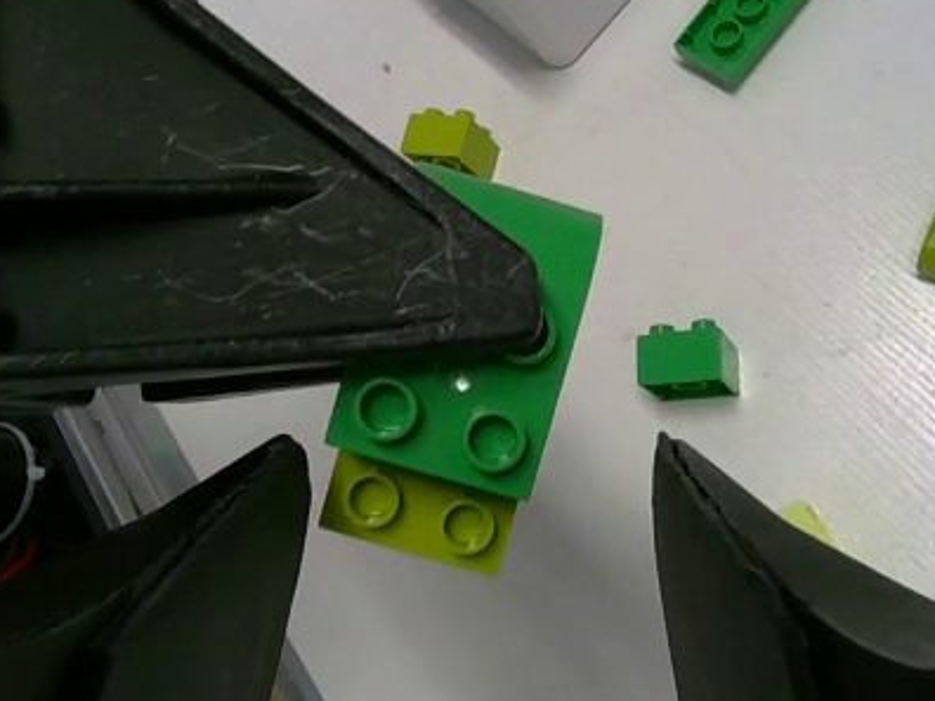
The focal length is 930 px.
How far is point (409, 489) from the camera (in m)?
0.149
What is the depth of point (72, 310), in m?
0.120
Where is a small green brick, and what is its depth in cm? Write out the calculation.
Pixel: (683, 362)
Edges: (638, 359), (737, 359)
Size in the image = 737 - 638 = 99 px
True size ≈ 3.6 cm
Distance from the camera = focal length * true size / size in the image = 930 * 3.6 / 99 = 33.8 cm
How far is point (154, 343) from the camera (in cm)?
11.8
